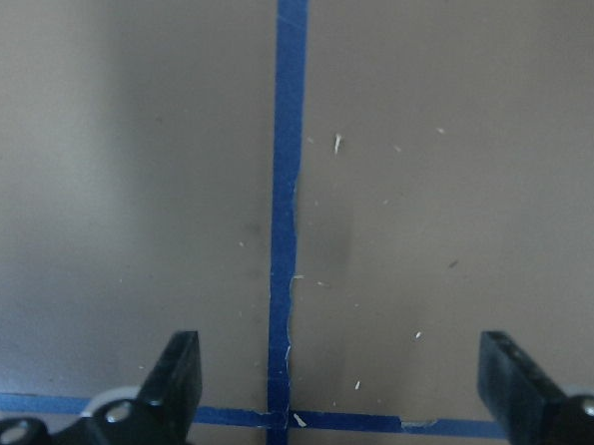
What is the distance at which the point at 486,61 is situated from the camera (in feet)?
0.503

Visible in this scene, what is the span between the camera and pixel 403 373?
19.9cm

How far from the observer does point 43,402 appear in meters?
0.215

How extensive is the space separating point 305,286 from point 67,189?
99 millimetres

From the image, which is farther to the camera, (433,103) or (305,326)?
(305,326)

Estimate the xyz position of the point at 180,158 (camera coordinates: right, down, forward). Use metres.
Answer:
(-0.043, -0.023, 0.171)

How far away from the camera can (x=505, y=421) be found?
0.401 ft

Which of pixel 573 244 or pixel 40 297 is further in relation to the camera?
pixel 40 297

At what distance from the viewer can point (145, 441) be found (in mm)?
84

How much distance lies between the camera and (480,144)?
16.3 centimetres

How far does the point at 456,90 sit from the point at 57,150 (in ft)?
0.473

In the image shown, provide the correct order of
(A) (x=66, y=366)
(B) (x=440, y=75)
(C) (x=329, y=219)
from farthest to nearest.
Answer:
(A) (x=66, y=366) > (C) (x=329, y=219) > (B) (x=440, y=75)

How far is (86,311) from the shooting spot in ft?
0.645

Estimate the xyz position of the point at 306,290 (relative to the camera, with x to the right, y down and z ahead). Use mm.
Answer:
(4, 27, 187)

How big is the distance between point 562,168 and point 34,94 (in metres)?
0.189

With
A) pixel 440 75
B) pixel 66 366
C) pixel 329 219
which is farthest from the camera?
pixel 66 366

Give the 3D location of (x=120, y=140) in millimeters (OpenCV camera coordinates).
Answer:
(-64, -30, 170)

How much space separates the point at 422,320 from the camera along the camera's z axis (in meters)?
0.189

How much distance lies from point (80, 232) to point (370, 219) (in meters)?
0.113

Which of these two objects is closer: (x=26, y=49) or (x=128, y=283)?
(x=26, y=49)

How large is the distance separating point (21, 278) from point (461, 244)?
0.581 feet

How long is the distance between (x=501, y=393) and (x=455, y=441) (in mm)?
102

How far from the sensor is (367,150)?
0.166 metres
